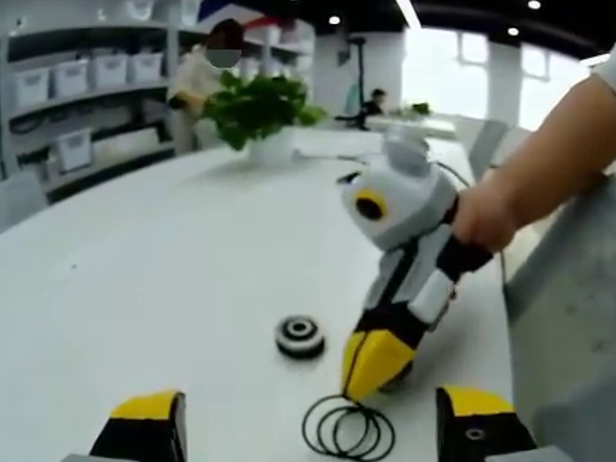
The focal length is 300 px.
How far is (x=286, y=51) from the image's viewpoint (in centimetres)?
357.2

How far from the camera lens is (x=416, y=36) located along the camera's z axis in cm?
392.6

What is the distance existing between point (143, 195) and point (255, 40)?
3.229 metres

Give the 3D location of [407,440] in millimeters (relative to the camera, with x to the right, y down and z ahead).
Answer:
(69, 142, 162)

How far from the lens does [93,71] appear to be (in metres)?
1.530

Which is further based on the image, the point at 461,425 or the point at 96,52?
the point at 96,52

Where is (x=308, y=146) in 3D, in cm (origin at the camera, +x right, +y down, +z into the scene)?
(0.3, -36.5, 126.3)

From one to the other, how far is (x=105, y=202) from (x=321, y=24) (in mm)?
5117

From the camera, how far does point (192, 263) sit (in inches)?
15.23

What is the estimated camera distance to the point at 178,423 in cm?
7.9

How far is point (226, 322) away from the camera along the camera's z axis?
11.02 inches

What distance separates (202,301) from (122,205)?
506 millimetres

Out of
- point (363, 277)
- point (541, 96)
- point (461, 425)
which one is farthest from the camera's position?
point (541, 96)

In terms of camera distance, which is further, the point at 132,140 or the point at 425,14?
the point at 425,14

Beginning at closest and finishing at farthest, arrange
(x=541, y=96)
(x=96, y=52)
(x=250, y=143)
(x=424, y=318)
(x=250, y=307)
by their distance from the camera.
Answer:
(x=424, y=318) < (x=250, y=307) < (x=250, y=143) < (x=96, y=52) < (x=541, y=96)

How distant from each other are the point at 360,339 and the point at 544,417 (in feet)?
0.645

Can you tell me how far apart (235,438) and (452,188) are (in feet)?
0.803

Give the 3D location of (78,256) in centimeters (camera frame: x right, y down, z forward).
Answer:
(-39.9, 3.4, 41.3)

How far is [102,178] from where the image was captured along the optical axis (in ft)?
6.755

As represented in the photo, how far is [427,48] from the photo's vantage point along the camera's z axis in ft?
12.875

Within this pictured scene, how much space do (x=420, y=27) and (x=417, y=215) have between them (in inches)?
204.81

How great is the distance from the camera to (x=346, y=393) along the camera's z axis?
0.552ft

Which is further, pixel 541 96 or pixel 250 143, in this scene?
pixel 541 96
